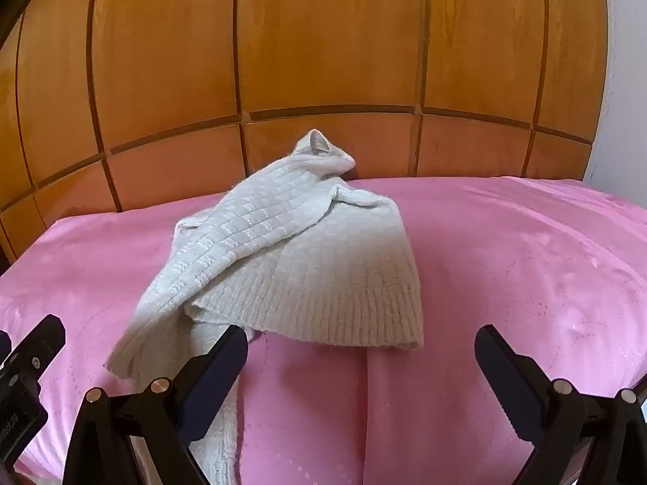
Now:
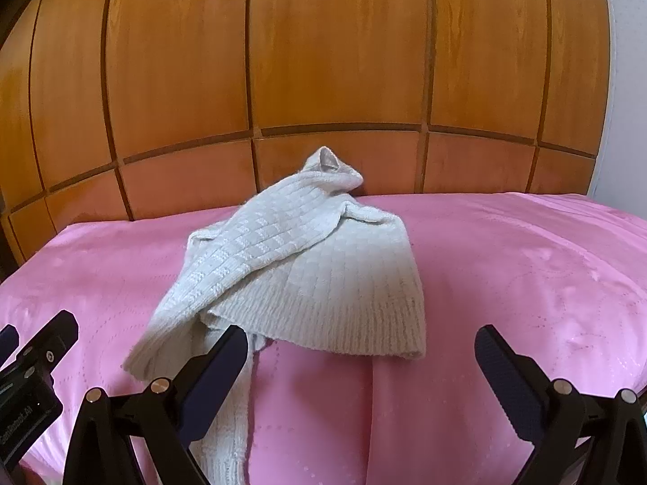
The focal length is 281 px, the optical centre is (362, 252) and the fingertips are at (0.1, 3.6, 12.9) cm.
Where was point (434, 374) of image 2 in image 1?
[432, 365]
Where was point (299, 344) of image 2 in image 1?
[288, 336]
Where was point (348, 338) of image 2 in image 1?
[341, 328]
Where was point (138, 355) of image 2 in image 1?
[121, 353]
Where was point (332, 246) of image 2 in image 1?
[323, 231]
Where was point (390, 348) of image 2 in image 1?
[386, 338]
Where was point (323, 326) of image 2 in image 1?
[314, 315]
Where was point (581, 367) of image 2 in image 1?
[583, 356]
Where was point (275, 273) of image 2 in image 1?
[263, 260]
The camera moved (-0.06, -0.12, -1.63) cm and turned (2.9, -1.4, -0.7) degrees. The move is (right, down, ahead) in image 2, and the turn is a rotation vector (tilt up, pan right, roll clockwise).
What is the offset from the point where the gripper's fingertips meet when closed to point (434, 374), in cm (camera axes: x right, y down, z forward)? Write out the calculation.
Match in image 1: (432, 365)
Lens distortion: too large to triangulate
Estimated depth ≈ 23.4 cm
Right of the camera ≈ 6.6 cm
Down from the camera ≈ 11.1 cm
From the fingertips = (right, down, depth) - fingertips = (6.6, 11.1, 23.4) - (0.1, 3.6, 12.9) = (6.5, 7.5, 10.5) cm
If I closed now, would that point be between the fingertips? no
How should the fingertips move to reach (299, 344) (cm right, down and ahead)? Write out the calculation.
Match in image 1: (288, 336)
Lens distortion: small
Without the rotation = (288, 336) rotated by (-2.9, 1.4, 0.7) degrees = (293, 350)
Disparity in x = 293 - 299 = -6 px, too small to triangulate
Estimated depth ≈ 23.9 cm
Right of the camera ≈ -5.7 cm
Down from the camera ≈ 8.3 cm
From the fingertips = (right, down, depth) - fingertips = (-5.7, 8.3, 23.9) - (0.1, 3.6, 12.9) = (-5.8, 4.7, 11.0) cm
If I closed now, would that point be between the fingertips? no
